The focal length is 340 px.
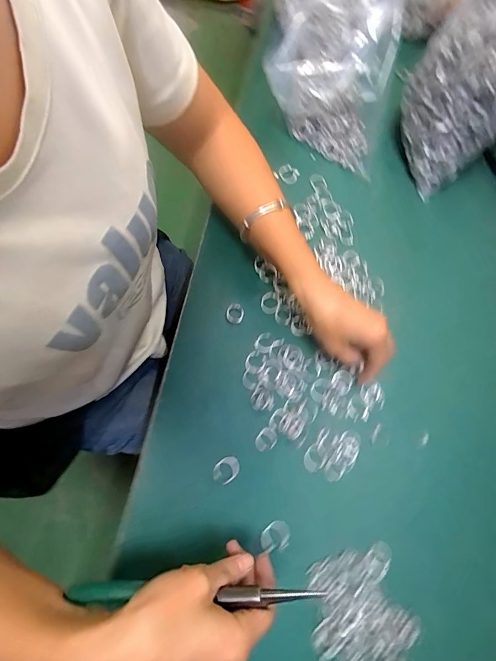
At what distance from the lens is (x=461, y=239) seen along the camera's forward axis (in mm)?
529

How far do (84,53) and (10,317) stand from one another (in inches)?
6.19

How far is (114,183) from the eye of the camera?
223 mm

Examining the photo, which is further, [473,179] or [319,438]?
[473,179]

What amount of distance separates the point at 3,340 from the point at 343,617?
0.37m

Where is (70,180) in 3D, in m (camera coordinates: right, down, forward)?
(-0.104, -0.088, 0.201)

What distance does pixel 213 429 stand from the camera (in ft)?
1.19

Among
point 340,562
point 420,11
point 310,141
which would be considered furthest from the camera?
point 420,11

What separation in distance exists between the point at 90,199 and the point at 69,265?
43 mm

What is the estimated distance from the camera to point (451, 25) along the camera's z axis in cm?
40.7

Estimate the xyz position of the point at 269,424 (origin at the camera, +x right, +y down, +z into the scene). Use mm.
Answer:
(24, 102, 374)

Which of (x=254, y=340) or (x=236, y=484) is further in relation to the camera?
(x=254, y=340)

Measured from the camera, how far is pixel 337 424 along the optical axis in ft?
1.26

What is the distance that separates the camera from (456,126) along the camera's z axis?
0.45m

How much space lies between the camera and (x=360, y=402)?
39.8 cm

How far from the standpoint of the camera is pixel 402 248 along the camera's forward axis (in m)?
0.52

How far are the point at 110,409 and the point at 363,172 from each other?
1.596 feet

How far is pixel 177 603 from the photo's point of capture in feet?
0.68

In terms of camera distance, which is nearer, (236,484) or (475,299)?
(236,484)

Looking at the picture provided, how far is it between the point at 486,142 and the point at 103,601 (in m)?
0.66

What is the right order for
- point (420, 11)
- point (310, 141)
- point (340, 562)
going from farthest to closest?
point (420, 11) → point (310, 141) → point (340, 562)

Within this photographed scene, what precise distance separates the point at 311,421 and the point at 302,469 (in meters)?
0.05

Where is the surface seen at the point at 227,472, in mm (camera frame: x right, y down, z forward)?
(-21, 144, 349)
